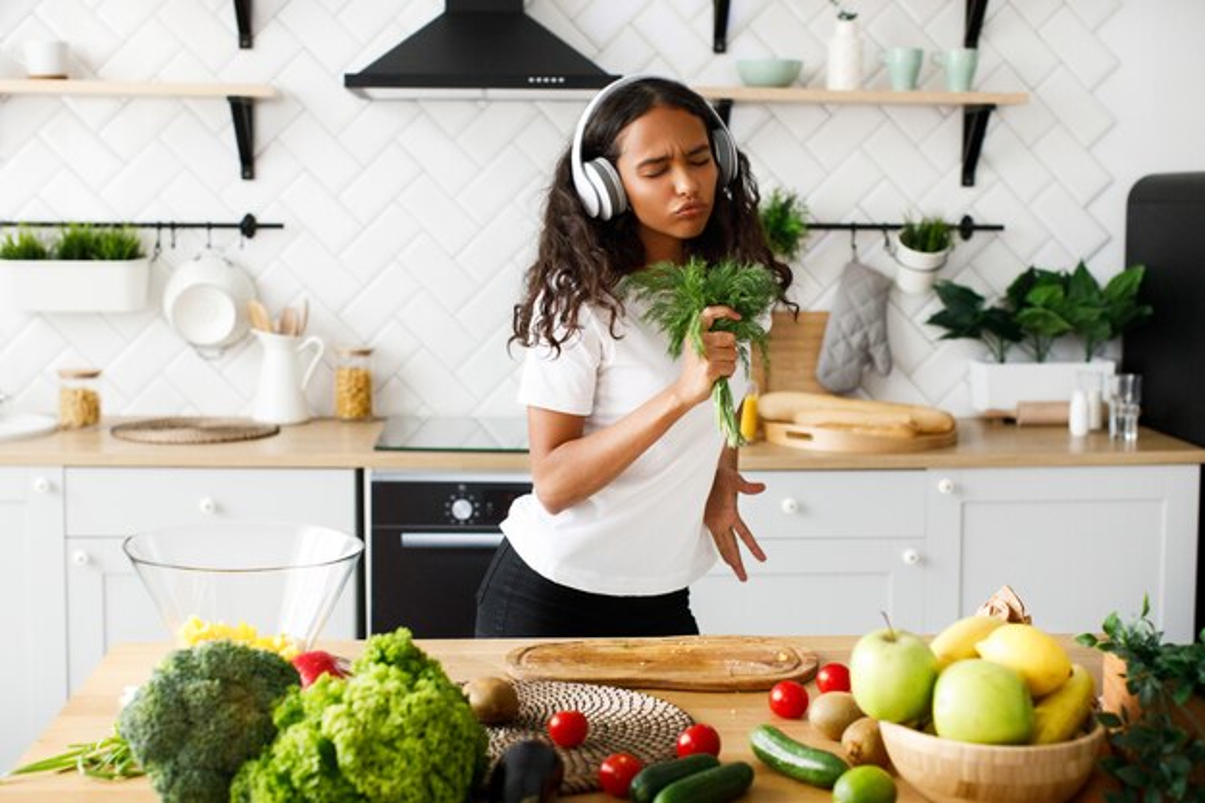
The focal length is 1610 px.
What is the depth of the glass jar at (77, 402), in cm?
406.6
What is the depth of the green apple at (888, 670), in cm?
165.8
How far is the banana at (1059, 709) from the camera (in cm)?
164.1
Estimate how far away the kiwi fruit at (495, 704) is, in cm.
185.9
